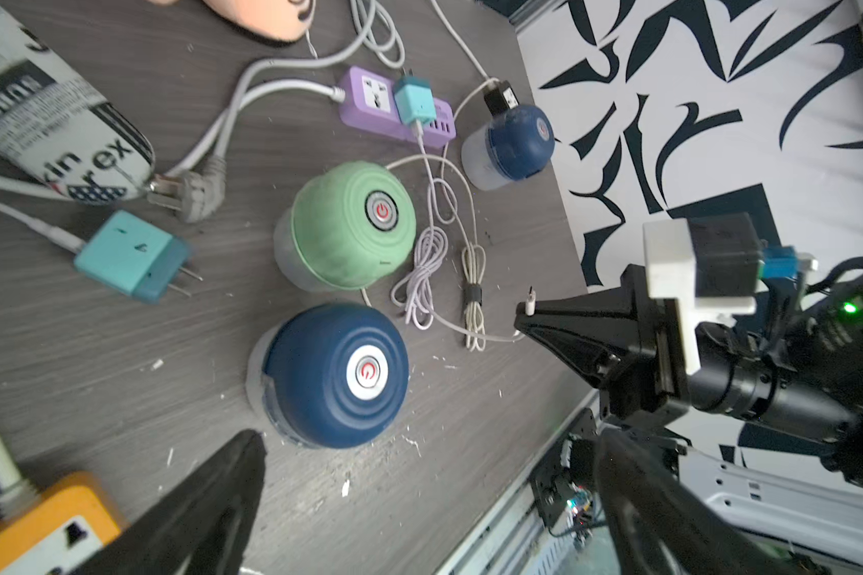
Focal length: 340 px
Trimming the image upward from its lower edge, which of the loose teal adapter or the newspaper-print roll is the last to be trimmed off?
The newspaper-print roll.
Tapping the newspaper-print roll on its right edge sends it which way, away from the centre or toward the centre of the image?
Away from the centre.
Tapping the loose teal adapter on its right edge sends it which way, toward the centre or away from the centre of the image?
Away from the centre.
